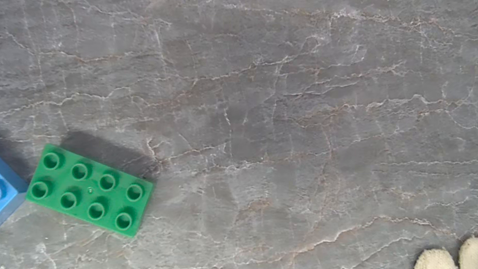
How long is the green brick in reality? close to 6.4 centimetres
